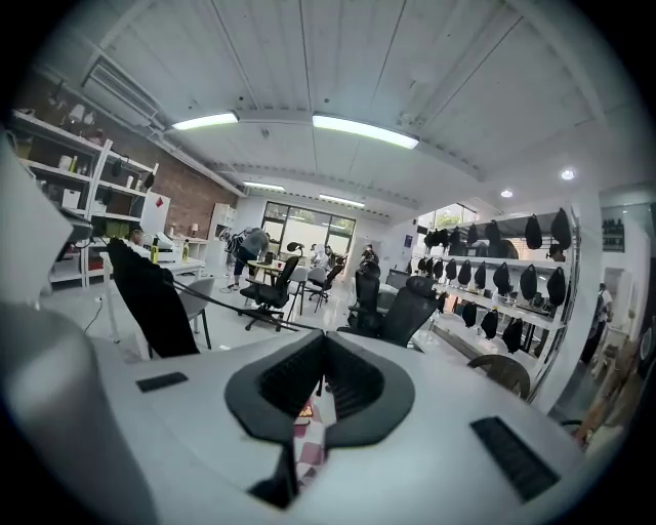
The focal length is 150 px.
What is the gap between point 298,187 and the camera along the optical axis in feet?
13.411

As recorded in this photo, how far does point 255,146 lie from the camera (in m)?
2.482

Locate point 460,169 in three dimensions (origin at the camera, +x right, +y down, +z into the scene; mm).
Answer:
(1843, -1198, 1575)

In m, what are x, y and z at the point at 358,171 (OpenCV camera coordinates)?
(0.615, -1.714, 2.881)

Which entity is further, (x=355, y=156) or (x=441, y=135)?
(x=355, y=156)

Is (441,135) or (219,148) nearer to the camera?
(441,135)

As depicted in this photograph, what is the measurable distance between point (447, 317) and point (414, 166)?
239.1cm

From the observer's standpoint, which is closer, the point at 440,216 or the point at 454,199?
the point at 454,199

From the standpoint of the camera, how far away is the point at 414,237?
4.616 metres

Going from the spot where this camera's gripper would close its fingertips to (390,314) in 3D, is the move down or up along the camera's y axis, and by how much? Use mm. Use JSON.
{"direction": "down", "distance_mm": 535}

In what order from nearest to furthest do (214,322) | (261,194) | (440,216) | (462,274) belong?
(462,274) → (214,322) → (261,194) → (440,216)

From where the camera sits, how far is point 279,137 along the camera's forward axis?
218.9 centimetres

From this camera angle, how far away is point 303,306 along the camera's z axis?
113.55 inches

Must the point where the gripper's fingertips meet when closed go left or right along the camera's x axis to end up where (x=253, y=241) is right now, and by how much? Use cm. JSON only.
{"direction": "left", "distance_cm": 135.6}

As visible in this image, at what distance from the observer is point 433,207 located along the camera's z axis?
10.553 feet

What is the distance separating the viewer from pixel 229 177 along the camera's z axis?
12.938ft

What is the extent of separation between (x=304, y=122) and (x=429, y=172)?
2149 mm

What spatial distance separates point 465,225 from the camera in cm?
145.3

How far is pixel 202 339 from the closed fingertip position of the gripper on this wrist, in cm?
183.6

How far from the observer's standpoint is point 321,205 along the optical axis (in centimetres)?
439.9

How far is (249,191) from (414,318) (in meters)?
5.293

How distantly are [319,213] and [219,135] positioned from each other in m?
3.118

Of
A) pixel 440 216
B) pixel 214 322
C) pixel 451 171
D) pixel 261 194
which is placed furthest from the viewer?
pixel 440 216

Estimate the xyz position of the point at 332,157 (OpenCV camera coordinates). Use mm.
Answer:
(85, -1826, 2573)

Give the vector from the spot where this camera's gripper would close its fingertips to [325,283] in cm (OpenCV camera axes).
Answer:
(-4.3, 47.4, 278.6)

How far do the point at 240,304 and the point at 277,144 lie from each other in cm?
287.4

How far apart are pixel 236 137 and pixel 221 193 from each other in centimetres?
265.4
